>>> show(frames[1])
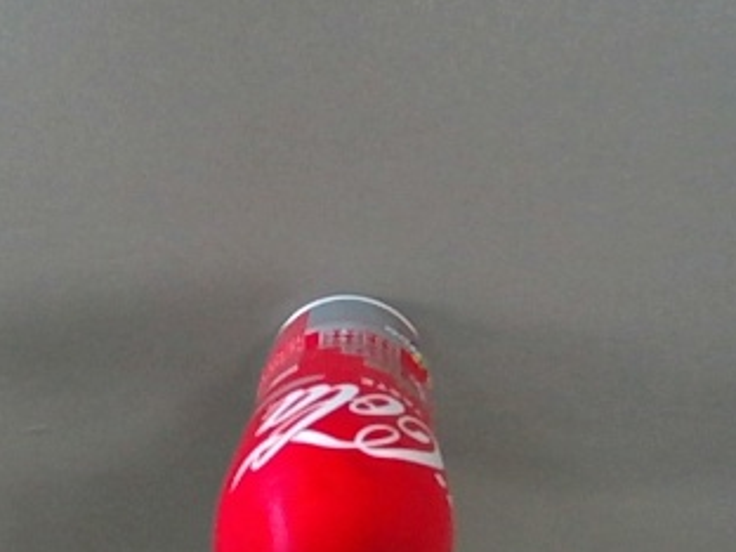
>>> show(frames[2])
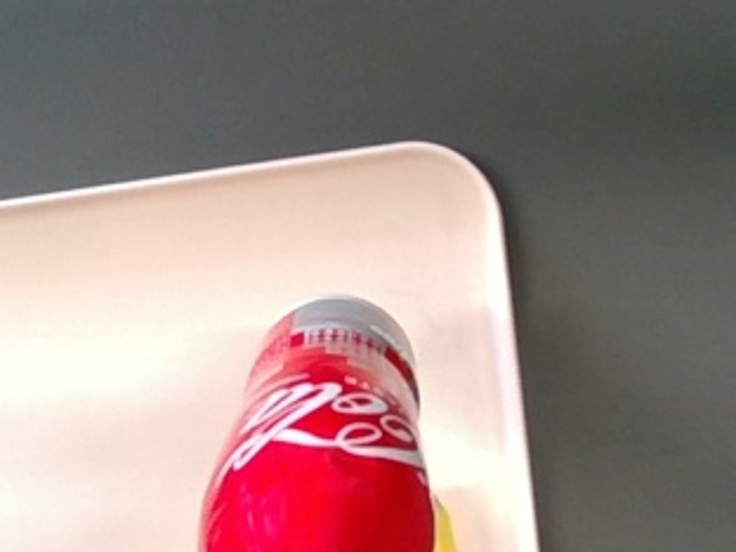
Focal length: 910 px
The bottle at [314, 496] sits 15.4 centimeters from the camera.
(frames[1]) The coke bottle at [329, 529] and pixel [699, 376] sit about 18.9 centimeters from each other.
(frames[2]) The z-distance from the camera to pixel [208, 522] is 16.3 centimeters.
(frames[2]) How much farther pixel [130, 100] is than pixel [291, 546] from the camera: 25.0 centimeters.
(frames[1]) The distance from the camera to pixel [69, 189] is 28.5 centimeters.
